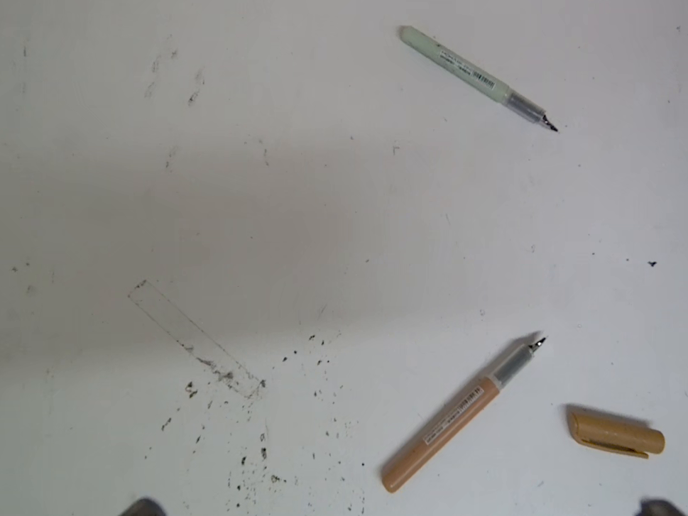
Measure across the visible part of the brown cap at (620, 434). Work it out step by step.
Physical size ≈ 6.0 cm
Edge pixels: (566, 422), (665, 445)
Size in pixels = √((665 - 566)² + (445 - 422)²) = 102 px
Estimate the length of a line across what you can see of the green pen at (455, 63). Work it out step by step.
Physical size ≈ 12.5 cm
Edge pixels: (398, 28), (556, 127)
Size in pixels = √((556 - 398)² + (127 - 28)²) = 186 px
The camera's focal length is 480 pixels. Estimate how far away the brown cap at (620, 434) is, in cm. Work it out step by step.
Distance = focal length · physical size / size in pixels = 480 · 6.0 / 102 = 28.2 cm
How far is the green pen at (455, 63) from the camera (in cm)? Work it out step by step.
Distance = focal length · physical size / size in pixels = 480 · 12.5 / 186 = 32.3 cm
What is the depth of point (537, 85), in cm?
33.7
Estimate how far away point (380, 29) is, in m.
0.324
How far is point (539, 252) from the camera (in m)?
0.304
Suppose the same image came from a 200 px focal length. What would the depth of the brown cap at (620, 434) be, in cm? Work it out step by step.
Distance = focal length · physical size / size in pixels = 200 · 6.0 / 102 = 11.8 cm
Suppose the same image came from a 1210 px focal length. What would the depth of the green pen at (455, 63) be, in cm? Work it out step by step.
Distance = focal length · physical size / size in pixels = 1210 · 12.5 / 186 = 81.3 cm
